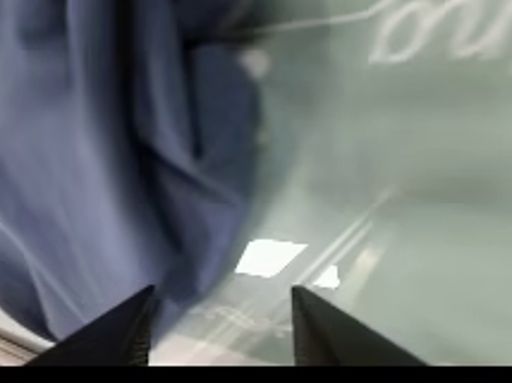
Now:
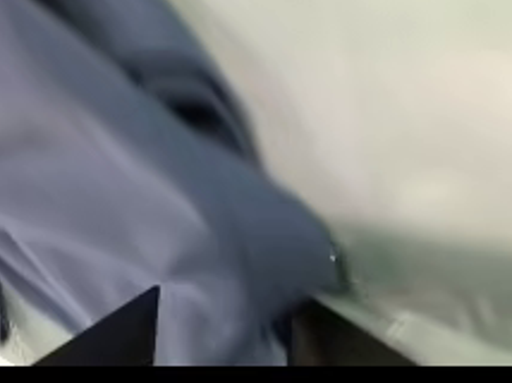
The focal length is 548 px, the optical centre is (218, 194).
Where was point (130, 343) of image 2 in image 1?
on the gripper
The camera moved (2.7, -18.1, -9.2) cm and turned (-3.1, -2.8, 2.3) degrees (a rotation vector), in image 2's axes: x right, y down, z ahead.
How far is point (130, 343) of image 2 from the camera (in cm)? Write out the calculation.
Match in image 1: it moves with the camera, so can't triangulate
Depth by eye ≈ 15.0 cm
